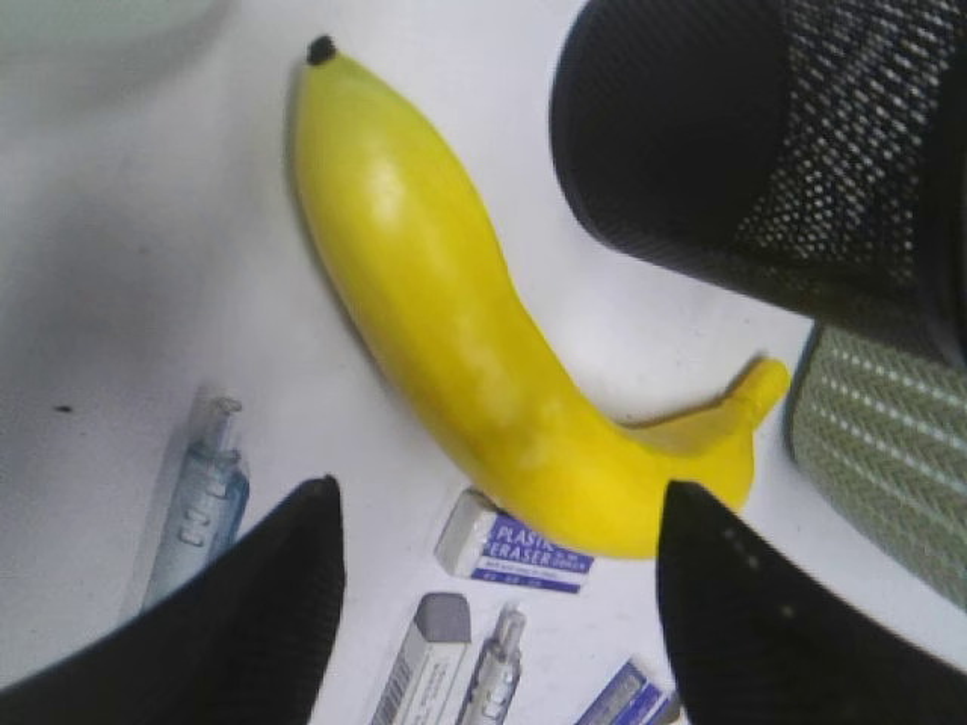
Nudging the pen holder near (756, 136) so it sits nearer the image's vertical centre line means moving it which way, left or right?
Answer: Left
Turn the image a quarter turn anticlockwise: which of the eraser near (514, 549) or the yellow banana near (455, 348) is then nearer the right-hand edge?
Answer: The eraser
